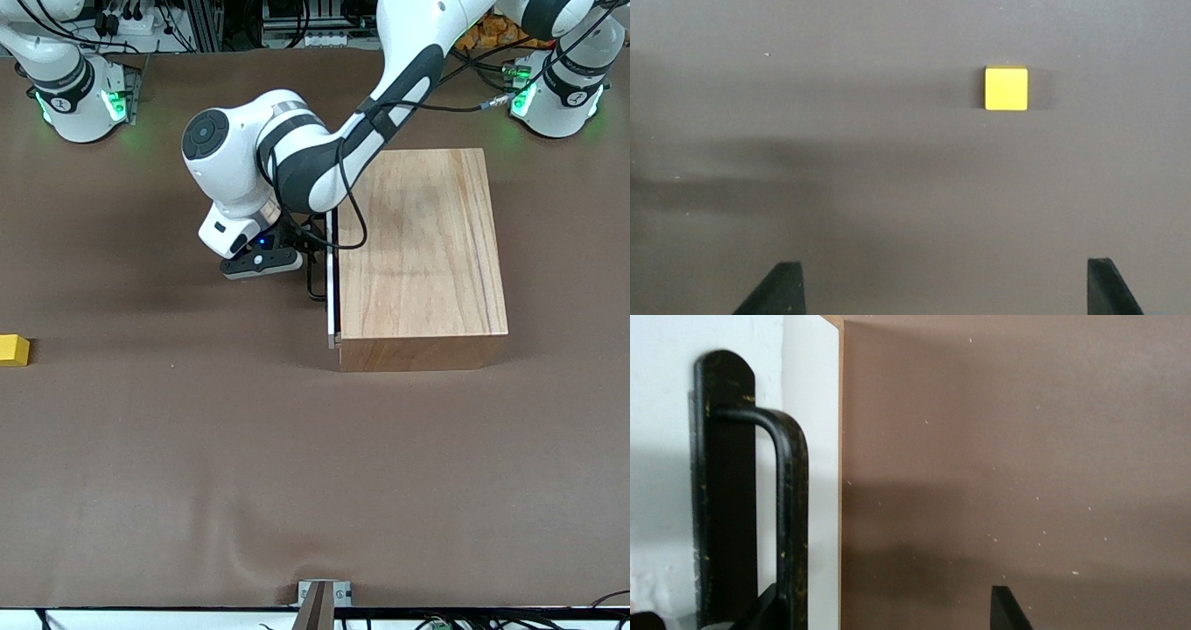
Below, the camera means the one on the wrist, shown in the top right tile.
To touch the block at pixel [1008, 90], the robot must shift its gripper 0.05 meters right, 0.01 meters up and 0.42 meters forward.
